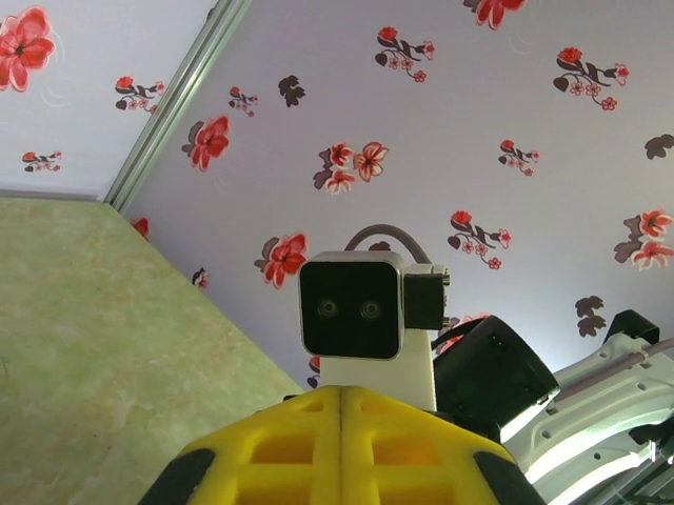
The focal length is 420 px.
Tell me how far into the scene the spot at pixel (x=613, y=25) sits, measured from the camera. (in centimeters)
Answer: 62.3 cm.
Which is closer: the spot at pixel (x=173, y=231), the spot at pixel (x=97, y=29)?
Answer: The spot at pixel (x=97, y=29).
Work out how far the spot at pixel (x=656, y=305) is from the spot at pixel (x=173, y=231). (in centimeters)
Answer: 87.0 cm.
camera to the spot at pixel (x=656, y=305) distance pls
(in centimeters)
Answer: 63.2 cm.
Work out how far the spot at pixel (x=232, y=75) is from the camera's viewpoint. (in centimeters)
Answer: 79.1 cm.
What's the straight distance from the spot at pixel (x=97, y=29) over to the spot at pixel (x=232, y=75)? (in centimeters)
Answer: 23.9 cm.
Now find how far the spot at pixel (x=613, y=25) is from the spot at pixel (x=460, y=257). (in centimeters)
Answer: 41.9 cm.
